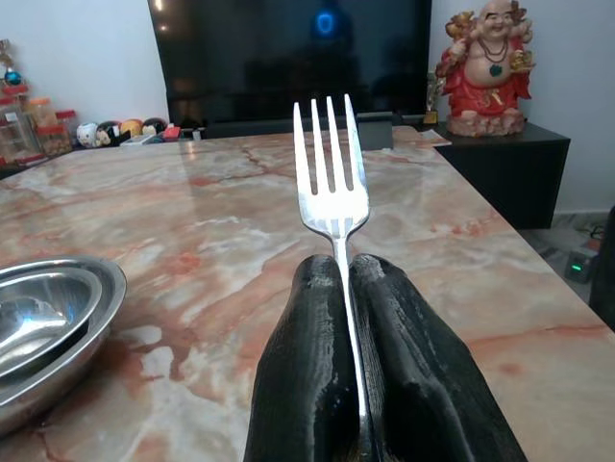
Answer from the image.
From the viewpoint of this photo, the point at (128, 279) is 37 centimetres away.
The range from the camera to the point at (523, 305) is 29 centimetres.
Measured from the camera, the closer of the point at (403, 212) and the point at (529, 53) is the point at (403, 212).
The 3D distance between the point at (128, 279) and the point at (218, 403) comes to 19 centimetres.
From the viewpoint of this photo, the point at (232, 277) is 36 centimetres away.
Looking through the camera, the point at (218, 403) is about 23 centimetres away.
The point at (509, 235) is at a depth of 38 centimetres.
